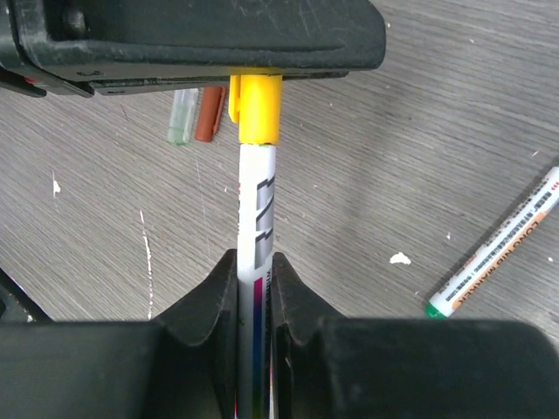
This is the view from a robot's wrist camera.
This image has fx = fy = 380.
(1) Taking depth into account, what's the distance between the point at (213,19) and the point at (333,18)?
A) 6.4 cm
B) 26.3 cm
C) 13.0 cm
D) 3.1 cm
Solution: D
(2) Taking depth into account, what's the distance between the point at (391,17) and the point at (177,248)?
A) 77.6 cm
B) 49.1 cm
C) 19.6 cm
D) 31.0 cm
Solution: C
(3) Taking depth into account, what's the distance between the point at (182,266) and the point at (225,116)?
A) 10.7 cm
B) 4.9 cm
Solution: A
(4) How far back from the lens is the point at (457,251)?
A) 19.8 cm
B) 28.7 cm
C) 13.7 cm
D) 9.4 cm
Solution: A
